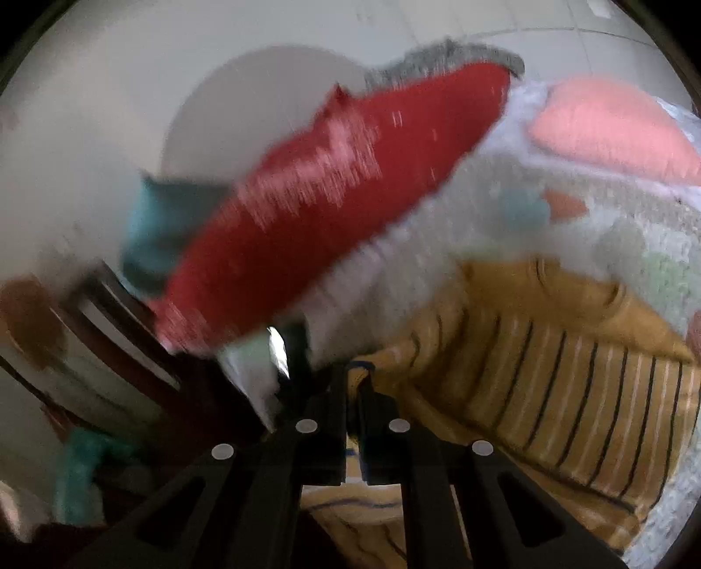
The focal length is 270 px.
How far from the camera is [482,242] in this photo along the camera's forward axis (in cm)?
37.5

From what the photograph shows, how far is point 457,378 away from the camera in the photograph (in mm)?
269

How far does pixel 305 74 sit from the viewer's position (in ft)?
3.10

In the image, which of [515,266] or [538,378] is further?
[515,266]

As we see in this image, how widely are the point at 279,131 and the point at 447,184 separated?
93.7 cm

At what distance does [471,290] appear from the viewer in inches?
12.71

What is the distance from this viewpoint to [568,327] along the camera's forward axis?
22.5cm

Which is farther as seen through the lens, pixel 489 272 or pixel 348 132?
pixel 348 132

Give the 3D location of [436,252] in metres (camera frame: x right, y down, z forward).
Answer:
(0.145, -0.078, 0.415)

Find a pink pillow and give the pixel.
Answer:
(609, 127)

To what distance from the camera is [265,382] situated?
1.481ft

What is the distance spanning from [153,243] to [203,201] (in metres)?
0.16

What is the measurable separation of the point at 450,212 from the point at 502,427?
373 millimetres

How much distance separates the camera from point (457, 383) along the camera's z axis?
0.27m

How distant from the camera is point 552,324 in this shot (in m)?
0.24

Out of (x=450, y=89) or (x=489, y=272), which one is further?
(x=450, y=89)

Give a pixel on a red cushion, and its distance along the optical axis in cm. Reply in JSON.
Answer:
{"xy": [342, 193], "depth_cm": 44.0}

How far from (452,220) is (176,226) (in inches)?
23.12

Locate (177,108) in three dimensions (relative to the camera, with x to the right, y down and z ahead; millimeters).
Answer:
(-733, -835, 762)
